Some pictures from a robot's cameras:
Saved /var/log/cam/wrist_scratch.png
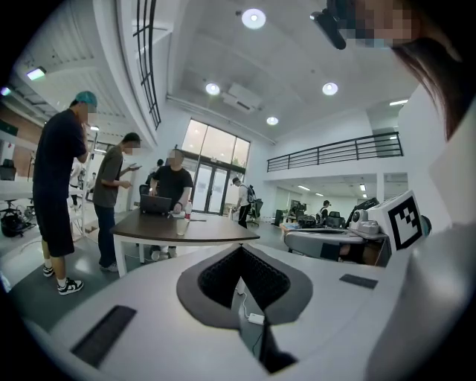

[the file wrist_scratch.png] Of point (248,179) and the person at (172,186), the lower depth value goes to the person at (172,186).
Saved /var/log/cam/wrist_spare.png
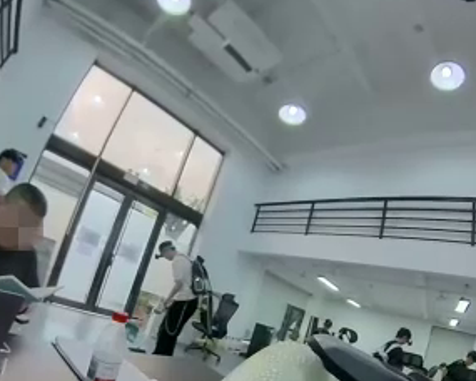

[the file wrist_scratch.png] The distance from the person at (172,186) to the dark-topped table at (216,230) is three feet.
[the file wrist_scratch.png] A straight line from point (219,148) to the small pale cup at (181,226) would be eighteen feet long.
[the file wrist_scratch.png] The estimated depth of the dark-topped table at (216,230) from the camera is three feet.
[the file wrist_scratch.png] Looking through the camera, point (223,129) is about nineteen feet away.
